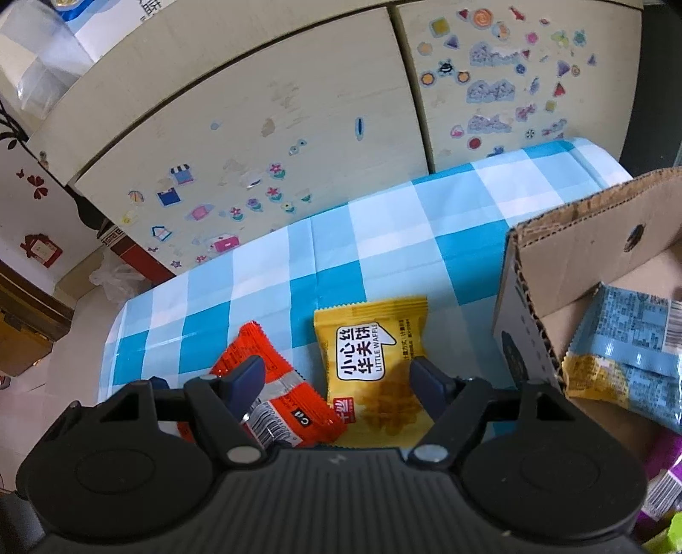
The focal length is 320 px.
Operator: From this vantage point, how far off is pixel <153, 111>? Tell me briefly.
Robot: The depth of pixel <153, 111> is 15.9cm.
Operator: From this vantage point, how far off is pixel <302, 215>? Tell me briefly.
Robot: The depth of pixel <302, 215> is 26.4cm.
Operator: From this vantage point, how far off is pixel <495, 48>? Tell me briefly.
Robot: The depth of pixel <495, 48> is 15.2cm.
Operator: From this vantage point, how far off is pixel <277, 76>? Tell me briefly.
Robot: The depth of pixel <277, 76> is 16.2cm.
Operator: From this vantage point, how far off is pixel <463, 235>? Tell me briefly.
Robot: The depth of pixel <463, 235> is 20.4cm.
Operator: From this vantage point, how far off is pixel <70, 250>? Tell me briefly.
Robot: The depth of pixel <70, 250> is 76.9cm.
